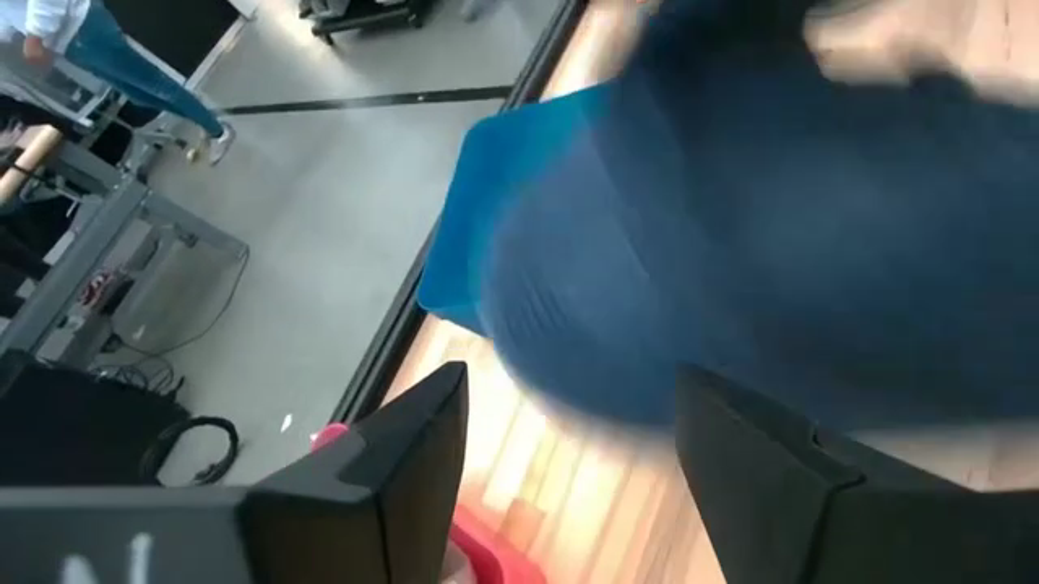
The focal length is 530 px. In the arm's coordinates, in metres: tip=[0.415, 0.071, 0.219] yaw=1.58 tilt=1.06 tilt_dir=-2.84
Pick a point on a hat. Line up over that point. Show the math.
Hat: at (763, 227)
Going straight down, the gripper lands at: (625, 442)
Gap right in the image: about 0.044 m
Gap up in the image: about 0.029 m
Image right, in the arm's axes = (cos(yaw), sin(yaw)) = (cos(1.58), sin(1.58)) = (-0.009, 1.000)
Image up, in the arm's axes = (-sin(yaw), cos(yaw)) = (-1.000, -0.009)
Move = gap right * image right + gap up * image up = 0.044 * (-0.009, 1.000) + 0.029 * (-1.000, -0.009) = (-0.029, 0.044) m
Target = tip + move = (0.415, 0.071) + (-0.029, 0.044) = (0.386, 0.115) m
Distance to move = sqrt((-0.029)^2 + 0.044^2) = 0.053 m
Lined up to begin with (within 0.02 m)? 0.053 >= 0.02, so no
